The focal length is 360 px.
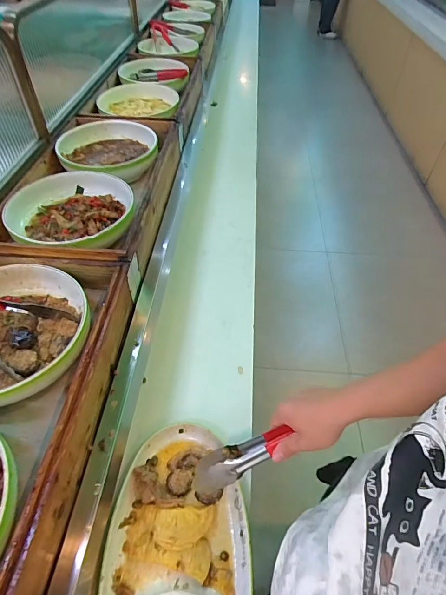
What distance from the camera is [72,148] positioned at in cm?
92.2

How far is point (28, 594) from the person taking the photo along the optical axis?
0.34 metres

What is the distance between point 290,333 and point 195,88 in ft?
3.54

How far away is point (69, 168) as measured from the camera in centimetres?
81.1

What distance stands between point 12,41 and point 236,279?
67.9 centimetres

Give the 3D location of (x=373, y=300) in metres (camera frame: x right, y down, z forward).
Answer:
(0.757, 0.013, 1.803)

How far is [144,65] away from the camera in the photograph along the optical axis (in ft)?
4.03

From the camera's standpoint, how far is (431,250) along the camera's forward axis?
6.436 feet

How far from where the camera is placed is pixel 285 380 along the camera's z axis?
1.42 meters

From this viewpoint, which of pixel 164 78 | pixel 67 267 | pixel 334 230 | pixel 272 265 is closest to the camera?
pixel 67 267

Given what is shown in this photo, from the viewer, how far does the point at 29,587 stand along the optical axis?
34.6 cm

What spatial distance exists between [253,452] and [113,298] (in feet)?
1.02

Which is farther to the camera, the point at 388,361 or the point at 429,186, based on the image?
the point at 429,186

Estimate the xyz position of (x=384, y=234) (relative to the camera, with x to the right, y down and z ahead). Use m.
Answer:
(0.933, -0.361, 2.076)

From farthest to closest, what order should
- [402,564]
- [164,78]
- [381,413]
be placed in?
1. [164,78]
2. [381,413]
3. [402,564]

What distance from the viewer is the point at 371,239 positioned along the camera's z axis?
206.7 centimetres

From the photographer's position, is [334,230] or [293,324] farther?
[334,230]

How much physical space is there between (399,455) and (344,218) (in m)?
2.04

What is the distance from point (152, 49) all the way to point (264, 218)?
0.99 metres

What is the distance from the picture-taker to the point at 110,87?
111.8cm

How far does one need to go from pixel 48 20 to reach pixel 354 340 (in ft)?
5.85

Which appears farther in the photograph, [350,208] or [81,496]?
[350,208]

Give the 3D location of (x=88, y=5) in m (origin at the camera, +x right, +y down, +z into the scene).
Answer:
(-0.496, -1.080, 1.329)
